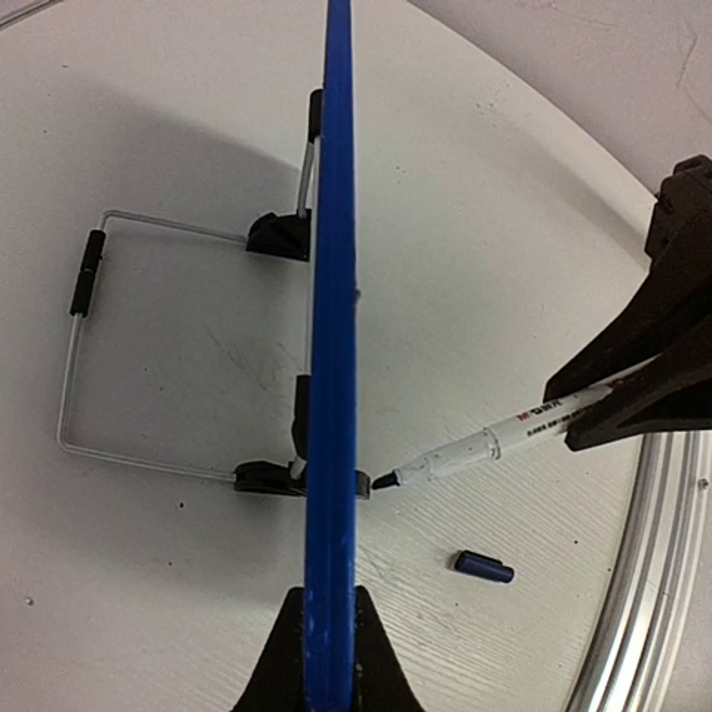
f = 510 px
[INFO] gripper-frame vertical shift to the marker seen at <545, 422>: up 0.011 meters
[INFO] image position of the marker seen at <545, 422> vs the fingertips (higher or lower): higher
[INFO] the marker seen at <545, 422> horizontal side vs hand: right
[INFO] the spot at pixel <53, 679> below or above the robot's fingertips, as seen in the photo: below
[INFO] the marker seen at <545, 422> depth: 0.133 meters
